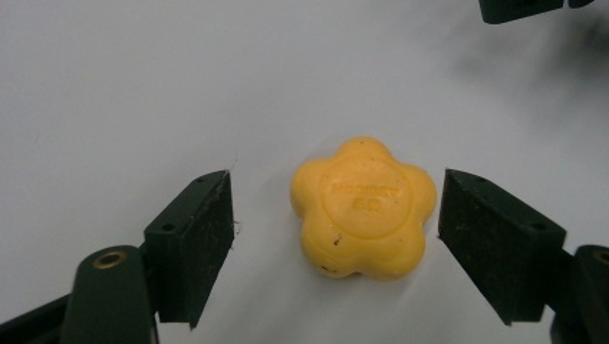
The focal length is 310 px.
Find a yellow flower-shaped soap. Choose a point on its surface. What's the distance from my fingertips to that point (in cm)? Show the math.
Where the fingertips would meet: pixel (331, 192), depth ≈ 11.4 cm
Yellow flower-shaped soap: pixel (362, 195), depth ≈ 12.8 cm
Ahead = object depth − fingertip depth = 12.8 − 11.4 = 1.4 cm
Right of the fingertips ≈ 1.4 cm
Down from the fingertips ≈ 0.2 cm
Distance = √(ahead² + right² + down²) = √(1.4² + 1.4² + 0.2²) = 2.0 cm
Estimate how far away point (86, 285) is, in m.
0.058
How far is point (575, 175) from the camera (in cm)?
16.8
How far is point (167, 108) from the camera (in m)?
0.195
